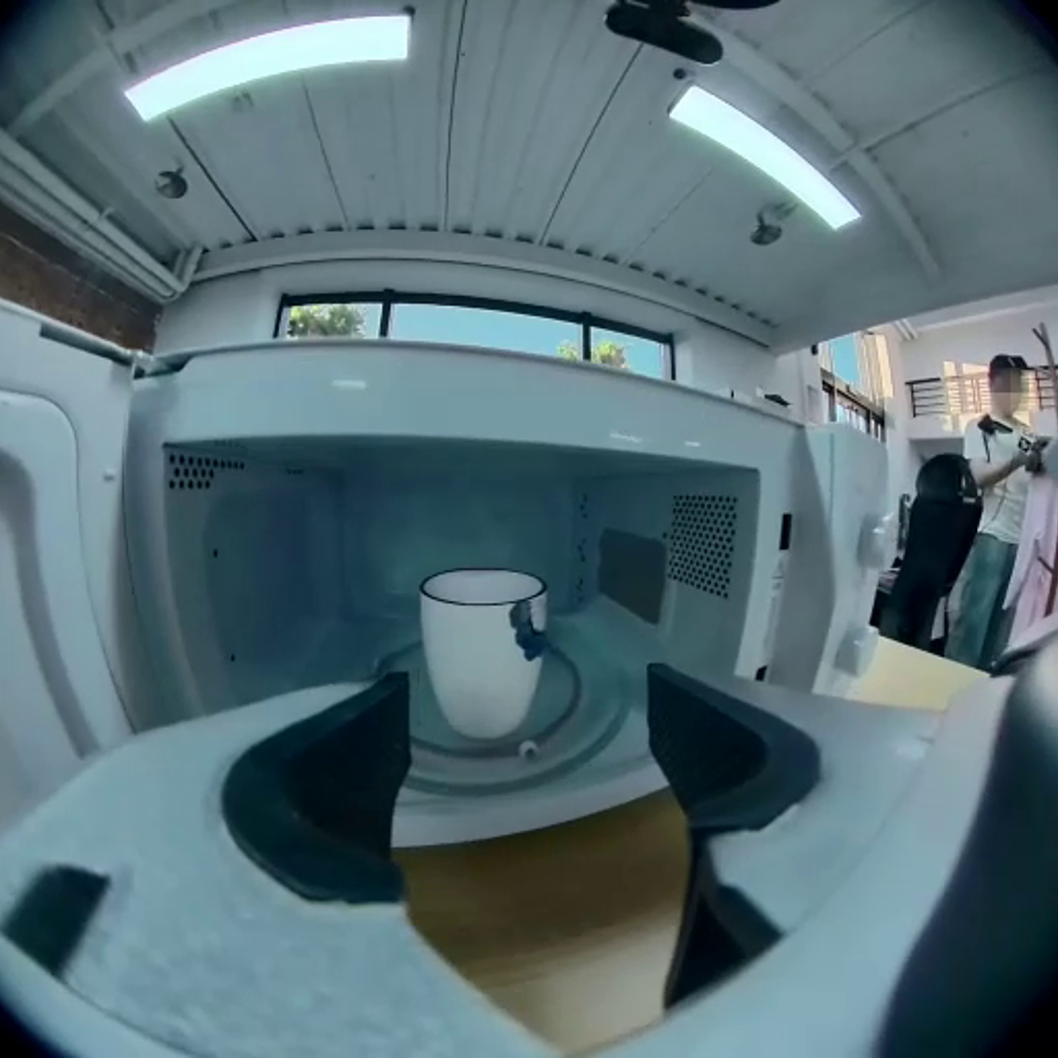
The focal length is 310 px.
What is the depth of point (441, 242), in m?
1.74
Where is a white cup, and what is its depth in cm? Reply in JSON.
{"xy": [484, 651], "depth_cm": 15.8}
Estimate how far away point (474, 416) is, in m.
0.11
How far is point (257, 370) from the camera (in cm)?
8.2
